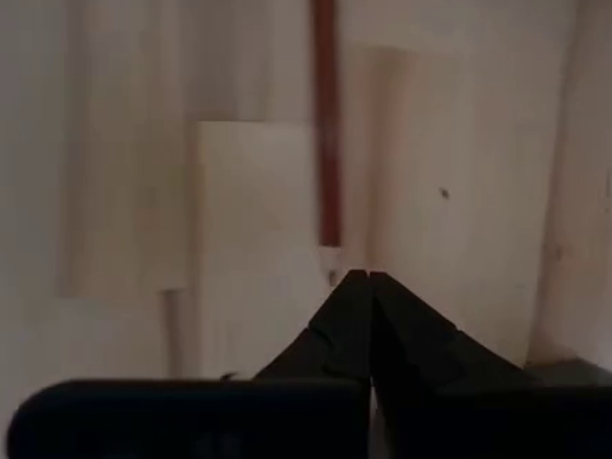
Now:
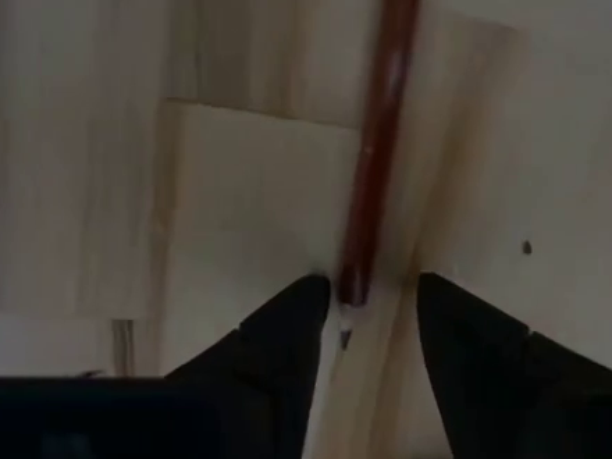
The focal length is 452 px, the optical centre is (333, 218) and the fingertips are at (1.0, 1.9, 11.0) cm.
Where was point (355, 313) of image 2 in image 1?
[336, 254]
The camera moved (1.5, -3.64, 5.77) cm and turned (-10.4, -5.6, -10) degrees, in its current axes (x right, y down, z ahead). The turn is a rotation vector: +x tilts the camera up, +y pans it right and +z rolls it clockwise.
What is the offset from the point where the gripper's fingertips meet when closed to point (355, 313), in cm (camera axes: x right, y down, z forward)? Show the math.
Same point in image 1: (336, 254)
Lens distortion: small
Without the rotation = (336, 254) rotated by (10.4, 5.6, 10) degrees = (381, 176)
Parallax in y = 176 - 313 = -137 px
Pixels from centre = 176 - 218 = -42 px
Depth = (focal length * move down - pixels from centre * move ahead) / parallax = (452 * (-3.64) - (-42) * 5.77) / (-137) = (-1645.28 - (-242.34)) / (-137) = -1402.94 / (-137) = 10.2 cm
Right of the camera = (x - centre x) * depth / focal length = (355 - 333) * 10.2 / 452 = 0.5 cm
Down from the camera = (y - centre y) * depth / focal length = (313 - 218) * 10.2 / 452 = 2.1 cm
Offset = (right, down, depth) - fingertips = (0.5, 2.1, 10.2) - (1.0, 1.9, 11.0) = (-0.5, 0.2, -0.8) cm
Between the fingers? yes
